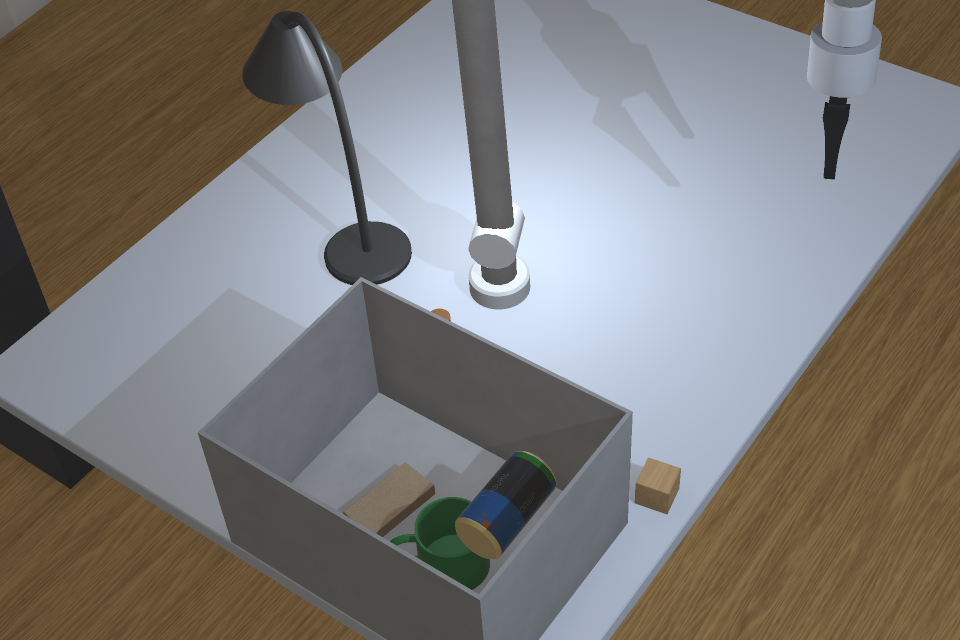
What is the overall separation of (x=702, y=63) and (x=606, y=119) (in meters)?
0.22

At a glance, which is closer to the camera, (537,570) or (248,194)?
(537,570)

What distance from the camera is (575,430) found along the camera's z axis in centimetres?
171.5

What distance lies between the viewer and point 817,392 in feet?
9.72

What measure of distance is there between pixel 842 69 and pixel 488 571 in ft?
2.40

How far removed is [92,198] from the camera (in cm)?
349.3

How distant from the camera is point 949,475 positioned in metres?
2.80

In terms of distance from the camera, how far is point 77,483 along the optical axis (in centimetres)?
289.5

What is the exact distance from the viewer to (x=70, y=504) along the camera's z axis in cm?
285.9

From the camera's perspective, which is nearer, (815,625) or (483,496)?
(483,496)

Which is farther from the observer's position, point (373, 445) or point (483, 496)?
point (373, 445)

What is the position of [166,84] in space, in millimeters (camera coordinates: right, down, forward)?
(-835, -627, 3794)

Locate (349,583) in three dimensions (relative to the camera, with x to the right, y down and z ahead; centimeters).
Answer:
(-15.1, 30.5, 165.1)

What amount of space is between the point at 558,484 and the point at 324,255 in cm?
54.6

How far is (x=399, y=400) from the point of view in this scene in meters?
1.93

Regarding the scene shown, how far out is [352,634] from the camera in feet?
8.61

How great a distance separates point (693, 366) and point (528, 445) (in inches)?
11.64
